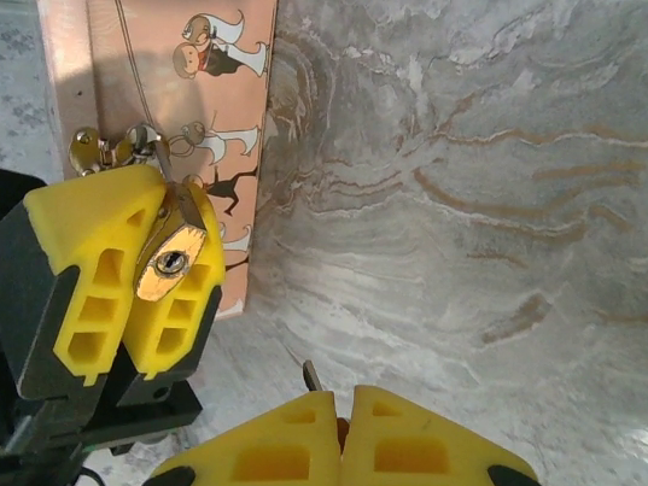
Question: Depth estimate for the surface at (4, 234), please.
(A) 6 in (B) 10 in
Answer: (A)

Question: Which is the closer of the two, the surface at (418, 58) or the surface at (584, 148)?
(A) the surface at (418, 58) (B) the surface at (584, 148)
Answer: (B)

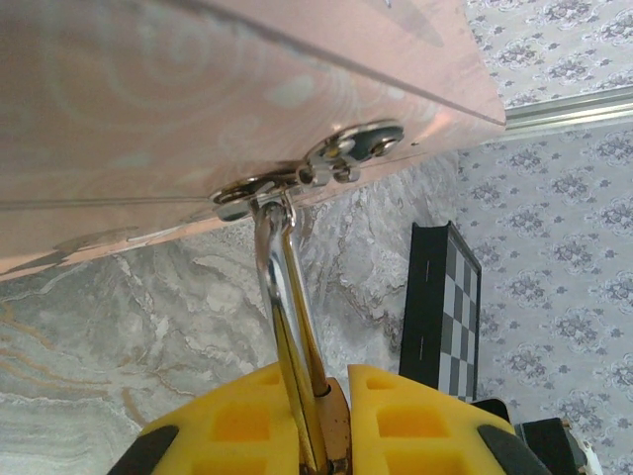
Question: Depth estimate for the surface at (605, 168), please.
(A) 24 in (B) 16 in
Answer: (A)

Question: Which is the closer of the two, the surface at (474, 368) or the surface at (322, 301)?
(A) the surface at (322, 301) (B) the surface at (474, 368)
Answer: (A)

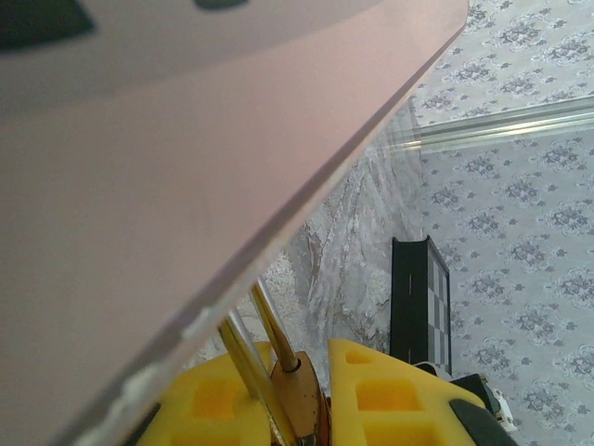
Question: Depth estimate for the surface at (444, 355), please.
(A) 18 in (B) 101 in (C) 32 in (D) 57 in
Answer: (A)

Question: Which is the closer of the two, the surface at (580, 211) or the surface at (411, 388)?
(A) the surface at (580, 211) (B) the surface at (411, 388)
Answer: (B)

